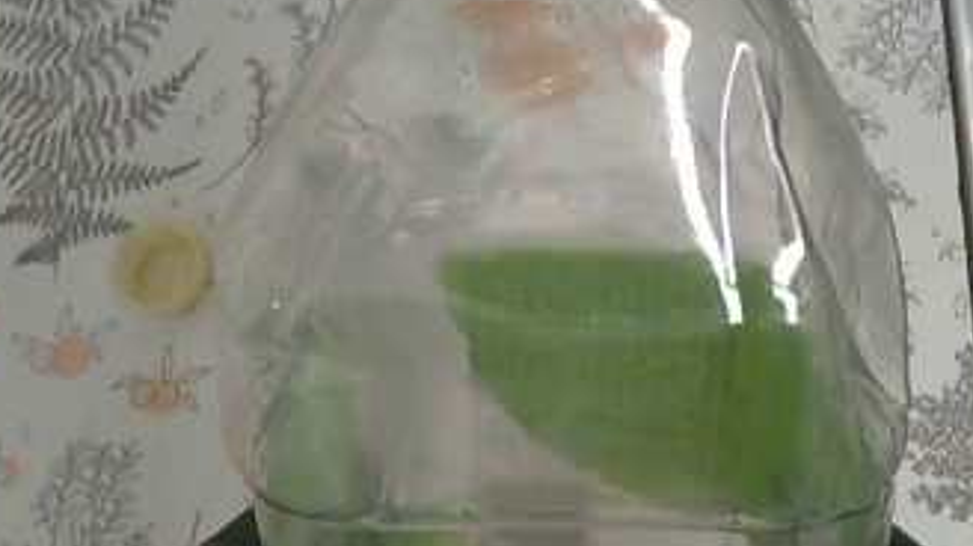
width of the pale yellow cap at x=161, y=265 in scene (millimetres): 35
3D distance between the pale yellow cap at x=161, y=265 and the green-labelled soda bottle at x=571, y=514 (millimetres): 337
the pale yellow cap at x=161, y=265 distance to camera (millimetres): 389
